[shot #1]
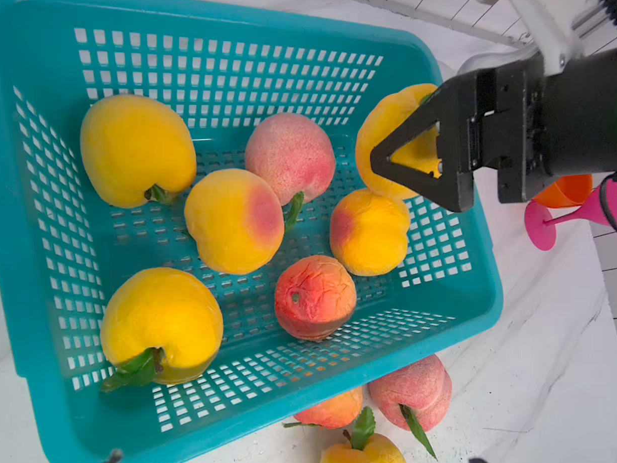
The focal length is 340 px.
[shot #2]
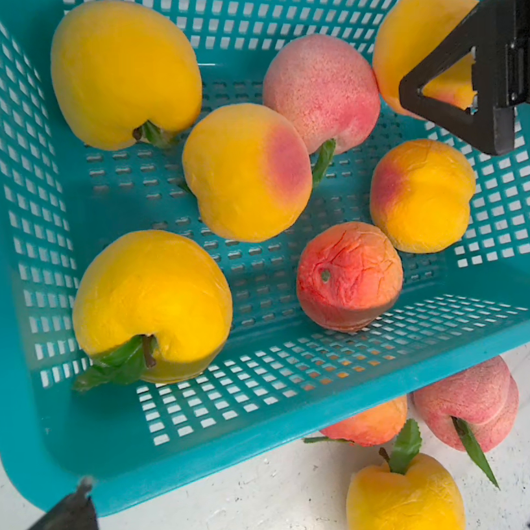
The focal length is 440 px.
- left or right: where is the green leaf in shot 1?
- right
